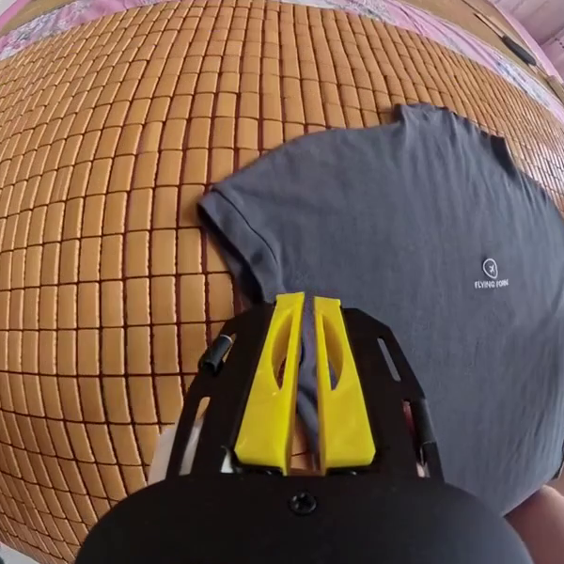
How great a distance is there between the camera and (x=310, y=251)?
0.831ft

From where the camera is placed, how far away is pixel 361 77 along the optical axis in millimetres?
314

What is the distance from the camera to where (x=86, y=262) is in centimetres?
22.3

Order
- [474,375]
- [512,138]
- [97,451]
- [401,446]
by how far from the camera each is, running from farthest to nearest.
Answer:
[512,138]
[474,375]
[97,451]
[401,446]

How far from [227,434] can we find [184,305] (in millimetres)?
184

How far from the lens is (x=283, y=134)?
0.277 meters

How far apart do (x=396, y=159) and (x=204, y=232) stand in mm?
241

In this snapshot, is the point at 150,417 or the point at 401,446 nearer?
the point at 401,446

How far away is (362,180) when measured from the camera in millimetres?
275

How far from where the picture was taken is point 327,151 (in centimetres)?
27.4

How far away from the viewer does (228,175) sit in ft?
0.838

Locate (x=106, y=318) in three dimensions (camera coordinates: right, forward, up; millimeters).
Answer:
(-167, 220, -32)

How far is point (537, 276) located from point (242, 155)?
0.473 m

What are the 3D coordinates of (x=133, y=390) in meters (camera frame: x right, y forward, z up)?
(-0.138, 0.209, -0.096)

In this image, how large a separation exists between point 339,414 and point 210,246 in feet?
0.676

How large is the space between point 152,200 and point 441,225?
0.328m

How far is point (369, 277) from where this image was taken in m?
0.258

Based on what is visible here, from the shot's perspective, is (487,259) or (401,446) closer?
(401,446)

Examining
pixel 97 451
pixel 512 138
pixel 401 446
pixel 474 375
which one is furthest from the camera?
pixel 512 138

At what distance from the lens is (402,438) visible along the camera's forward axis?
58 millimetres

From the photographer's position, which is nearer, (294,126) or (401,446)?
(401,446)

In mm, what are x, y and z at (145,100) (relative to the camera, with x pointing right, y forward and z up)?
(-172, 257, 221)

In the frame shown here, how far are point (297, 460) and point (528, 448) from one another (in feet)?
1.295
